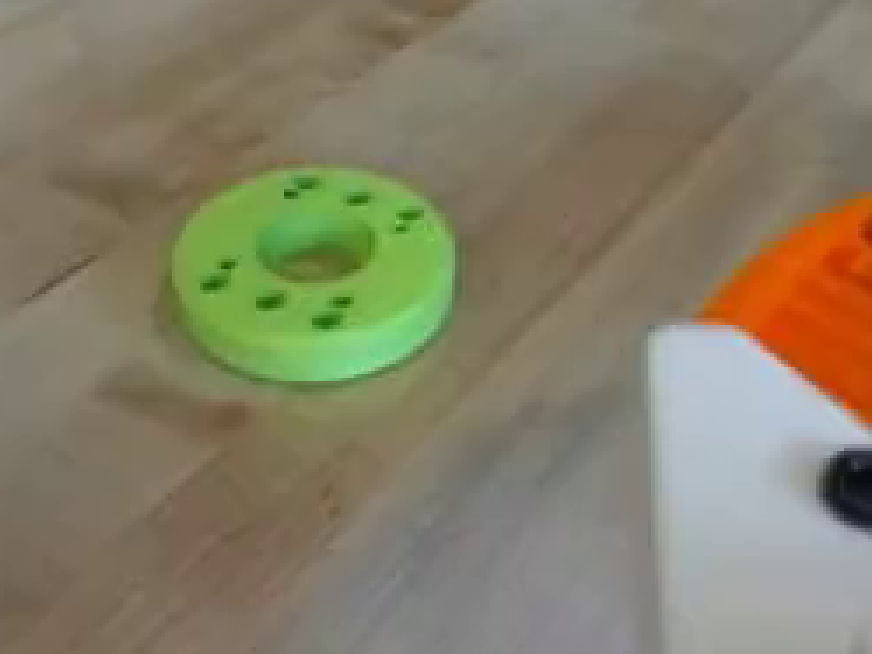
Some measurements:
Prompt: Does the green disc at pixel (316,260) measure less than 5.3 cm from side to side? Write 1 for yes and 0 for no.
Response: 0

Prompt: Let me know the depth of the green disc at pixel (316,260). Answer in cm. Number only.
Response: 42.1

